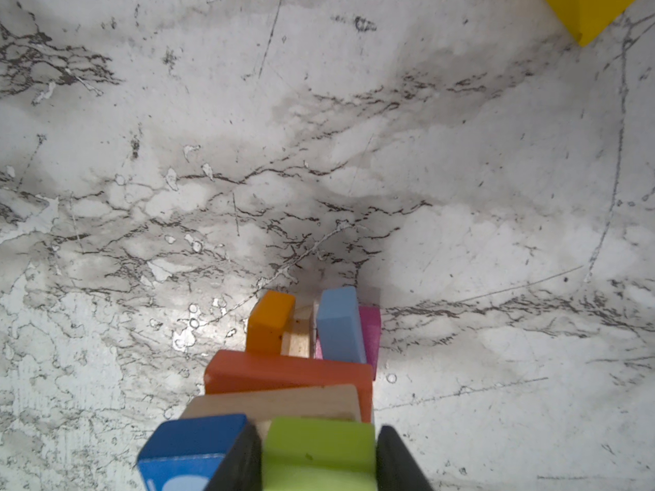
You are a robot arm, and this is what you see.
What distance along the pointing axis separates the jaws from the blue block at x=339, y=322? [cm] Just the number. 4.2
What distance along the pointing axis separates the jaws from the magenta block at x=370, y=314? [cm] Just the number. 7.3
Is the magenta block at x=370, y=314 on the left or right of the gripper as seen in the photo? right
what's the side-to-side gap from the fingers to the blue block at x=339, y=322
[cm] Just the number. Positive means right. 0.9
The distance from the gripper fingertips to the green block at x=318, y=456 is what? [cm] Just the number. 0.6
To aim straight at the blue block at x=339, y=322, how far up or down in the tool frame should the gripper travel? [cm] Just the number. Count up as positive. 0.7
